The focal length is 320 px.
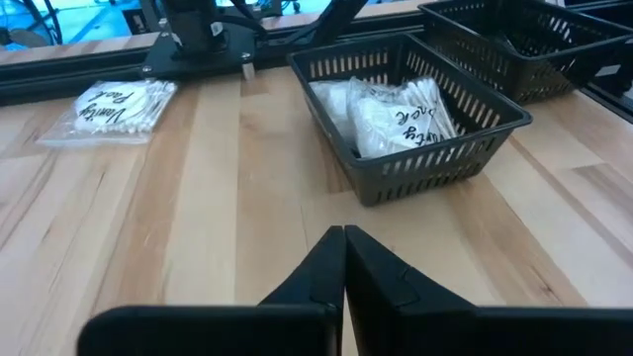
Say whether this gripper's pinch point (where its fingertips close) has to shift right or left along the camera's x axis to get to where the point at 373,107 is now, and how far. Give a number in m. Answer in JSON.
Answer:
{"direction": "right", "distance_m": 0.026}

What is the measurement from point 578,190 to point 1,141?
49.1cm

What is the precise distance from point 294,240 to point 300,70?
13.7cm

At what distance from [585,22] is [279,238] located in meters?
0.33

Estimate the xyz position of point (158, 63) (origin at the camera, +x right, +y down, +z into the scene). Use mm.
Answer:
(-177, -130, 352)

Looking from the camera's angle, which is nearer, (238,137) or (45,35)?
(238,137)

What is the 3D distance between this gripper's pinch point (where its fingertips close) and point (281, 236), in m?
0.10

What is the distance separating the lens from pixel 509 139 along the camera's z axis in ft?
0.83

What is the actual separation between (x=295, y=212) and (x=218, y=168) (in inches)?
3.17

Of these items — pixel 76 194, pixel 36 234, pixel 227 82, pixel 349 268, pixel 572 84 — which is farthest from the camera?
pixel 227 82

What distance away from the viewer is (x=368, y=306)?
0.07m

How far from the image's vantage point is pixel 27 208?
0.24 m

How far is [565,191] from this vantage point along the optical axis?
21.2cm

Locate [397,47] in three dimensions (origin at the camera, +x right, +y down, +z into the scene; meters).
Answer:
(0.072, -0.121, 0.291)

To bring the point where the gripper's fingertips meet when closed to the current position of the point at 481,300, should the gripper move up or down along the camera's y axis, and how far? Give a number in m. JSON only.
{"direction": "down", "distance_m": 0.043}

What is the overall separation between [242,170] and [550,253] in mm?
210

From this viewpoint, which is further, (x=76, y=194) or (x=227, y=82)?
(x=227, y=82)

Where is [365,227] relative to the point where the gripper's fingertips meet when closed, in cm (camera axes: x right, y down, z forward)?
(2.0, 1.1, 9.4)

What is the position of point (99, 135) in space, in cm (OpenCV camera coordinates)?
(-20.7, -4.3, 30.0)

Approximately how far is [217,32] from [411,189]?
0.947 ft

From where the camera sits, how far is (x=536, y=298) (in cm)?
16.3

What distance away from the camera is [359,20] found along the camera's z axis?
0.41 meters

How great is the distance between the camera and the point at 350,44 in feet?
0.93

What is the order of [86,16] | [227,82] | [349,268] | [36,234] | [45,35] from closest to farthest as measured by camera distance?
[349,268]
[36,234]
[227,82]
[45,35]
[86,16]

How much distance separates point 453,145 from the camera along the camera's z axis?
0.595ft

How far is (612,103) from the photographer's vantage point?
278mm

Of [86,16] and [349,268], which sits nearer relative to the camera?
[349,268]
